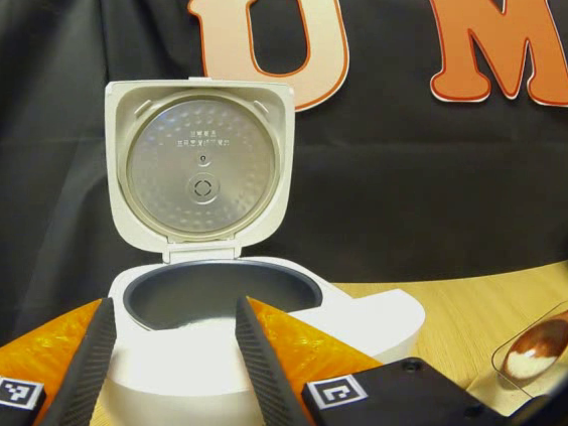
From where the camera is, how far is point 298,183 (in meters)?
0.610

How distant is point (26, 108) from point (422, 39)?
810 millimetres

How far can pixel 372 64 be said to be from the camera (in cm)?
49.8

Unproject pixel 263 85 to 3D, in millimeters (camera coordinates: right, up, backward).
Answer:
(-19, 184, -385)

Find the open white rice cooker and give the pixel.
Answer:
(224, 363)

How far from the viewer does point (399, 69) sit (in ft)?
1.608

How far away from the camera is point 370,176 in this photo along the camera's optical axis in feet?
1.892

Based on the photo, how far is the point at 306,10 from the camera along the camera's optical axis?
1.610ft

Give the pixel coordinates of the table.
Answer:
(465, 322)

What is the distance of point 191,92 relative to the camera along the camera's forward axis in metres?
0.353

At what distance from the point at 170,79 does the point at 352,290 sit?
0.702 meters

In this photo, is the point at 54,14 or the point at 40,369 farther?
the point at 54,14

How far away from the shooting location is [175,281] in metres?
0.395

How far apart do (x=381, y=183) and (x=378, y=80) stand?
20.5 cm

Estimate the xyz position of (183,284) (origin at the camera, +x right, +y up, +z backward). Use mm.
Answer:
(-126, -111, -406)

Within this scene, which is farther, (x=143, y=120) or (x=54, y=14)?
(x=54, y=14)

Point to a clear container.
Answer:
(498, 389)

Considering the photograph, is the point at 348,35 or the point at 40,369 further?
the point at 348,35

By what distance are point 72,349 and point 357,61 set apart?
0.580 m

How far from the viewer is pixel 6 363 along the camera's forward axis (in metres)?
0.065
